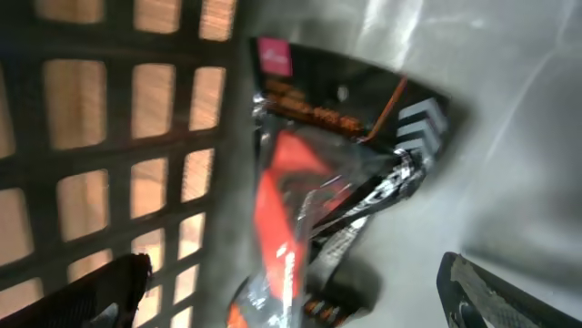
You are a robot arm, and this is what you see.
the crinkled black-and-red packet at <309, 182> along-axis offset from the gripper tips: 29 millimeters
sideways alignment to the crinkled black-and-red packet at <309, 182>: right: 8 millimeters
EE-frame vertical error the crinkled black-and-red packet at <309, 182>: up: 16 millimeters
